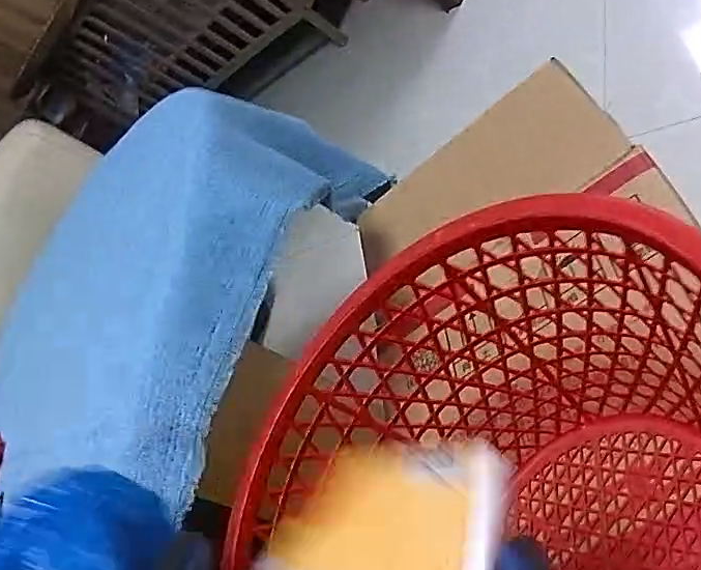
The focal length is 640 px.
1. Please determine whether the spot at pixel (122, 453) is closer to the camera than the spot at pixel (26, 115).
yes
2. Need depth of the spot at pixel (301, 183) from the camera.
49 cm.
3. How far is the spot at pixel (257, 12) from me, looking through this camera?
Approximately 211 cm.
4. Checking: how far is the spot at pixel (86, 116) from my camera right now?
Maybe 317 cm.
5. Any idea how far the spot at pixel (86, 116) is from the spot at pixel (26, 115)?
It's about 118 cm.
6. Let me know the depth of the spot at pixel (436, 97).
Around 148 cm.
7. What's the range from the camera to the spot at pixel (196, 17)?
It's 217 cm away.
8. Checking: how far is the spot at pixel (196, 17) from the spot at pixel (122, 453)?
Approximately 221 cm.
